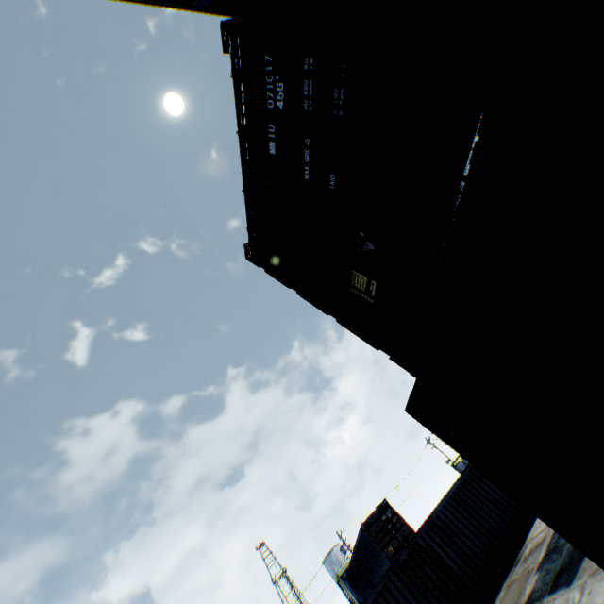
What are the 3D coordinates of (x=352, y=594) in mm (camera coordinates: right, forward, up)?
(7764, 46438, -44914)

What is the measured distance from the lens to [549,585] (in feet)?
25.0

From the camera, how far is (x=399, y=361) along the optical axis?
9.01 feet

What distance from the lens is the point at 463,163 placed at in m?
1.81

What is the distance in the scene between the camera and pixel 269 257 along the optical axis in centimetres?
407

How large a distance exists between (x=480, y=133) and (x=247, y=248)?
3154mm

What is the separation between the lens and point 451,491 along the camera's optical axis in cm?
1397

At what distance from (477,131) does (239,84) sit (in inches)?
104

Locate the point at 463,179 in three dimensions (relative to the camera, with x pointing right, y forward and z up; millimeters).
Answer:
(965, 1801, 729)

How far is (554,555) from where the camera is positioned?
28.2ft

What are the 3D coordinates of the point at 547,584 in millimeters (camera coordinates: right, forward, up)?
(6322, 7766, -7268)

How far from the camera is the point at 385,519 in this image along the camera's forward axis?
20.7 m

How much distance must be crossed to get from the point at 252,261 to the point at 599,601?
8.52 meters

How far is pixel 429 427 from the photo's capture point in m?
2.38

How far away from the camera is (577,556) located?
731 centimetres
